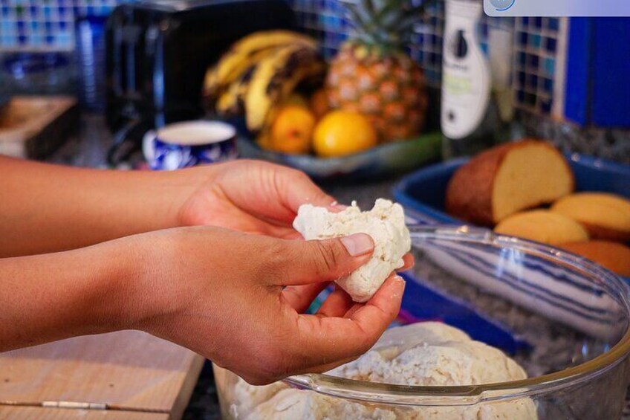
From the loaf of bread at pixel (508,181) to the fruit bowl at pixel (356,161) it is 26 centimetres.
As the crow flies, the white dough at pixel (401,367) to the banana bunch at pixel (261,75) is 76 centimetres.
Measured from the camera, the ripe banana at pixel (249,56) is 170 centimetres away.
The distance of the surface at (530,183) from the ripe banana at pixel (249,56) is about 62 centimetres.
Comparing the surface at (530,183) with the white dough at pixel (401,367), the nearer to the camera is the white dough at pixel (401,367).
